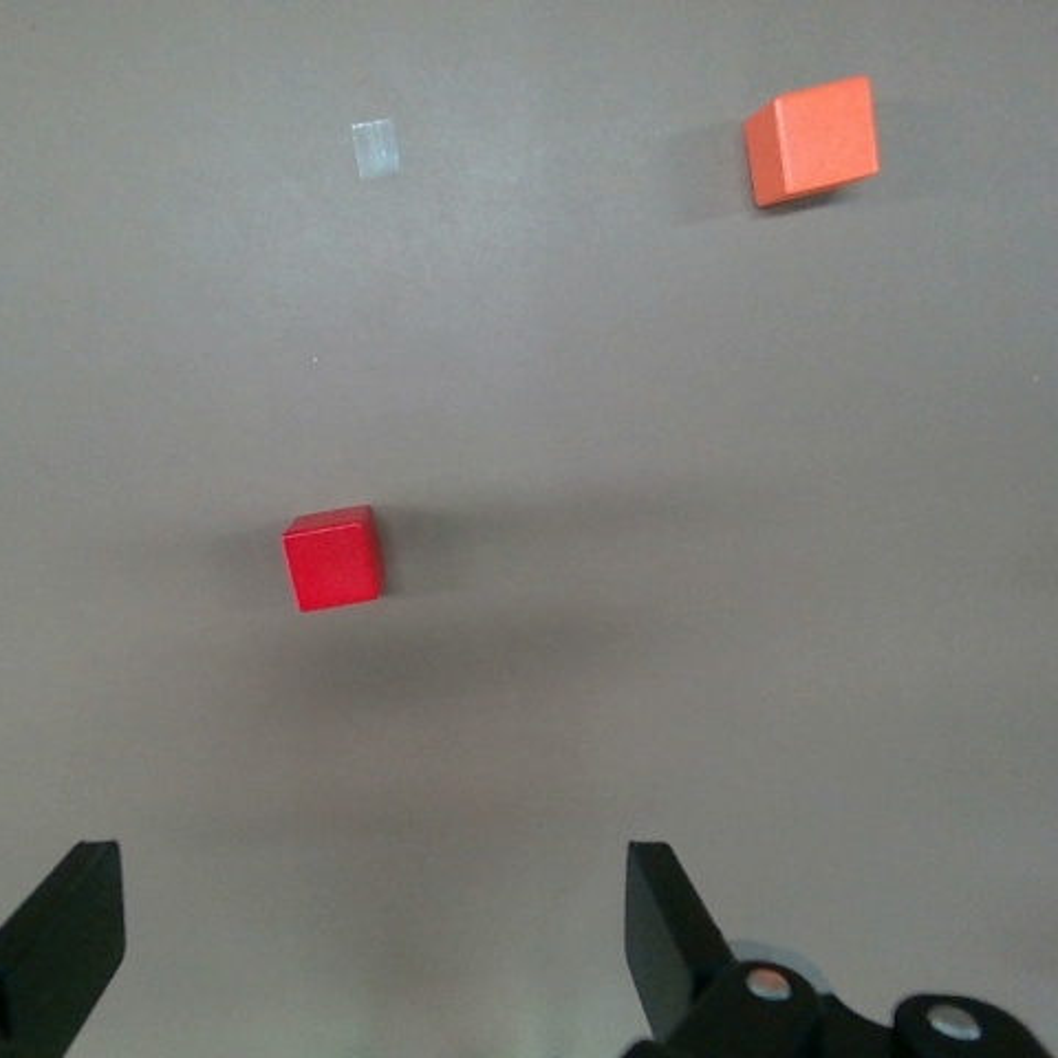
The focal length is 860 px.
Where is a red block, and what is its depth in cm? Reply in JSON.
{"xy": [331, 560], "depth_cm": 49.5}
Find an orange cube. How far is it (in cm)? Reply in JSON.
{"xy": [814, 139], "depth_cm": 44.4}
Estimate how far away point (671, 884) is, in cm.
13.2
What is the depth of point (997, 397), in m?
0.514
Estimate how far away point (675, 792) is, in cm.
58.2
